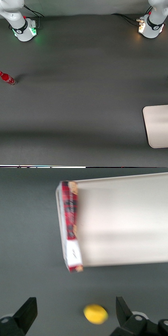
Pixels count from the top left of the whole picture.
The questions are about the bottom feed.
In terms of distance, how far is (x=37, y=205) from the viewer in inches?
16.70

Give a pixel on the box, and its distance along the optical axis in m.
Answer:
[71,225], 0.364 m

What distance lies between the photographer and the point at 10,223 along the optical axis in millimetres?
443

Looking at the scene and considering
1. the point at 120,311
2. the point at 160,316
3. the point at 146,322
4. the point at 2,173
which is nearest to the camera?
the point at 146,322

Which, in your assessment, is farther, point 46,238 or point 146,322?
point 46,238

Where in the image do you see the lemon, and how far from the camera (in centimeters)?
(95, 314), 48.6 centimeters

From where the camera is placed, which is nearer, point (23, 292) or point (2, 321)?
point (2, 321)

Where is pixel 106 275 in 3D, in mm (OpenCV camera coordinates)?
(80, 81, 470)

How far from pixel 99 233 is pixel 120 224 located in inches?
2.81

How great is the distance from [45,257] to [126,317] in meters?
0.394

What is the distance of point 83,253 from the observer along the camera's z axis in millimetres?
454

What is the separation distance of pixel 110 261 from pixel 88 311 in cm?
20.8

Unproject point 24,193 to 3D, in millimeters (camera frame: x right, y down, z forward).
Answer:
(-181, -179, 417)

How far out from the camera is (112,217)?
0.420 metres

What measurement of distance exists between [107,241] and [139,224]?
0.364 ft

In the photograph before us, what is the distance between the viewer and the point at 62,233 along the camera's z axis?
437 millimetres

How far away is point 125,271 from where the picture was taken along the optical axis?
46.2cm

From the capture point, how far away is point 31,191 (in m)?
0.414

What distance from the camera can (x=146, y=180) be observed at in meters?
0.388

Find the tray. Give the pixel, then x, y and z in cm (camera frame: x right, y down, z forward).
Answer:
(130, 220), at (14.2, -9.7, 41.9)
